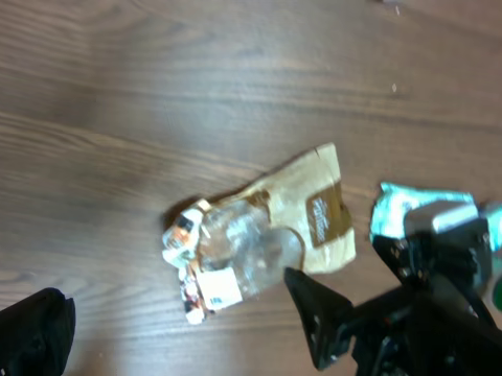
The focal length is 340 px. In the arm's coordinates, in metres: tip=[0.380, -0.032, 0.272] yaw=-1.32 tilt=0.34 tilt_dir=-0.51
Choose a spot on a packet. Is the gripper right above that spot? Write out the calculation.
Packet: pixel (275, 228)
Where the gripper would land: (168, 166)
Offset right in the picture ≈ 0.112 m
Offset up in the picture ≈ -0.066 m
Picture right, in the arm's axes = (cos(yaw), sin(yaw)) = (cos(-1.32), sin(-1.32)) = (0.248, -0.969)
Picture up, in the arm's axes = (-sin(yaw), cos(yaw)) = (0.969, 0.248)
Move = offset right × picture right + offset up × picture up = 0.112 × (0.248, -0.969) + (-0.066) × (0.969, 0.248) = (-0.036, -0.125) m
Goal = tip + move = (0.380, -0.032) + (-0.036, -0.125) = (0.344, -0.157) m
Distance to move = √((-0.036)² + (-0.125)²) = 0.130 m
Lined up (within 0.02 m)? 0.130 ≥ 0.02, so no
